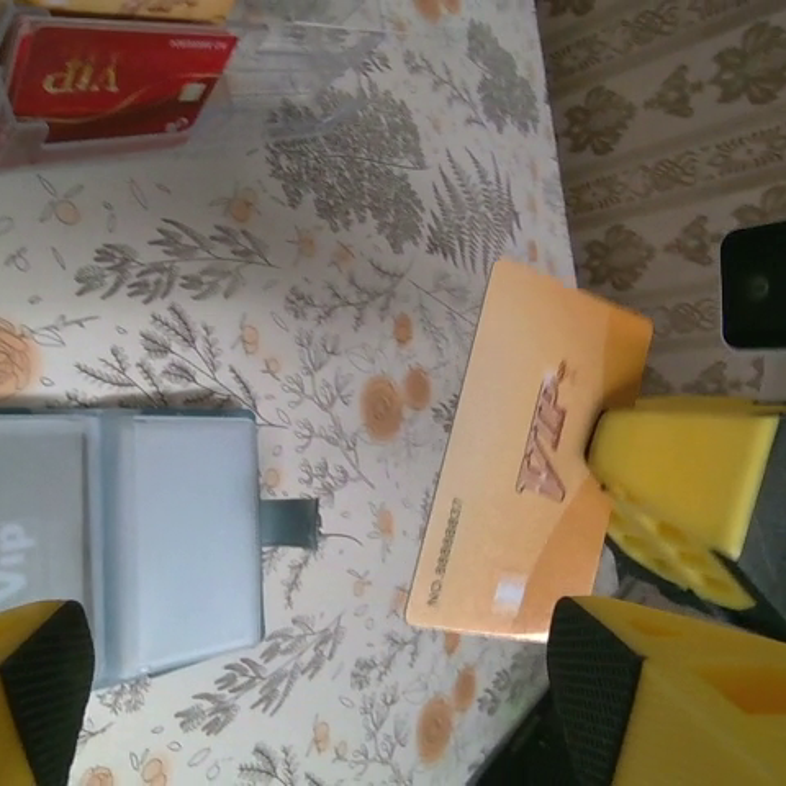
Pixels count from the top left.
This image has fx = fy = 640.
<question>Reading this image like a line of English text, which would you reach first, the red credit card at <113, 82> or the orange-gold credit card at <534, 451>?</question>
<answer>the red credit card</answer>
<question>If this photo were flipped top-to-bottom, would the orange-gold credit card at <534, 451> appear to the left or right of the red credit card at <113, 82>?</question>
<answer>right</answer>
